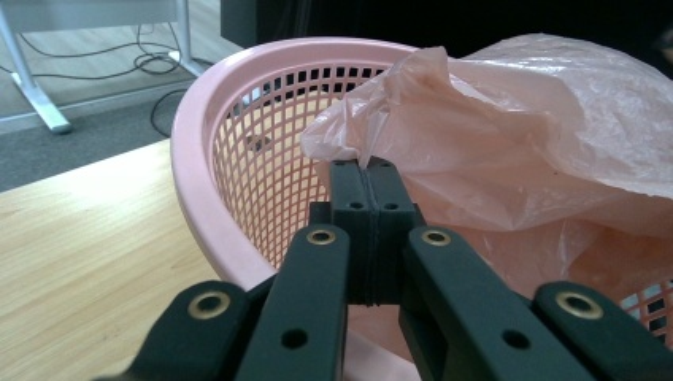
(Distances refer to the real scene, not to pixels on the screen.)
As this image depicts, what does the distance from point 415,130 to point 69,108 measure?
6.087ft

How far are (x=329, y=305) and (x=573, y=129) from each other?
0.389ft

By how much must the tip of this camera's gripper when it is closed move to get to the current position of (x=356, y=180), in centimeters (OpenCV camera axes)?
(-0.4, -0.5, -1.0)

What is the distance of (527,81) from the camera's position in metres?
0.132

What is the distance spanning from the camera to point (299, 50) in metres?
0.235

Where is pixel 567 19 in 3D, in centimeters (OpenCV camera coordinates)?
(68.3, -50.3, 100.8)

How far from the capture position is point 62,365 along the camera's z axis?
285mm

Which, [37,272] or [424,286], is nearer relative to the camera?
[424,286]

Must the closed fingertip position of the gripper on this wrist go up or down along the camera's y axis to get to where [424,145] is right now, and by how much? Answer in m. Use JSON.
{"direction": "up", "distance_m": 0.020}

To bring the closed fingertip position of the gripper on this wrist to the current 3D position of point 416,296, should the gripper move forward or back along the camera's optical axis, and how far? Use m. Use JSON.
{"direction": "back", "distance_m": 0.035}

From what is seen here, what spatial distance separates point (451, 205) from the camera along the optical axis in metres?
0.146

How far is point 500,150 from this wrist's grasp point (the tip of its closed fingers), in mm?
63

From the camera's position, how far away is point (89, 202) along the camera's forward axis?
0.411m

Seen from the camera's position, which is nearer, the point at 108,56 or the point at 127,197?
the point at 127,197

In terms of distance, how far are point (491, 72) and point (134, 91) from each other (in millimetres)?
1953

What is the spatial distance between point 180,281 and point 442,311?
14.19 inches

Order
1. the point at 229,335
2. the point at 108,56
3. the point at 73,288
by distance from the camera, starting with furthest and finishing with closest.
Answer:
the point at 108,56
the point at 73,288
the point at 229,335

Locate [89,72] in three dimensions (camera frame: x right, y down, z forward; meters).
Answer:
(-1.267, -0.606, 1.753)

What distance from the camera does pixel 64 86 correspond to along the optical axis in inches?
63.72

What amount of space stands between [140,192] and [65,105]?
1.488 metres

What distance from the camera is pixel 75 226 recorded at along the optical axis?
38.3 cm

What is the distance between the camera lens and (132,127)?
1.502 meters

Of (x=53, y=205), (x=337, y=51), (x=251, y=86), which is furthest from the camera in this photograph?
(x=53, y=205)

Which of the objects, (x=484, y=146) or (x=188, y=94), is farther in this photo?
(x=188, y=94)

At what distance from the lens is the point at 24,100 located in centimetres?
147.1

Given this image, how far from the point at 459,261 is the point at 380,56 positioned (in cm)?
23.4

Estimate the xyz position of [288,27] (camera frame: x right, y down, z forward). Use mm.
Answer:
(-243, -820, 1732)
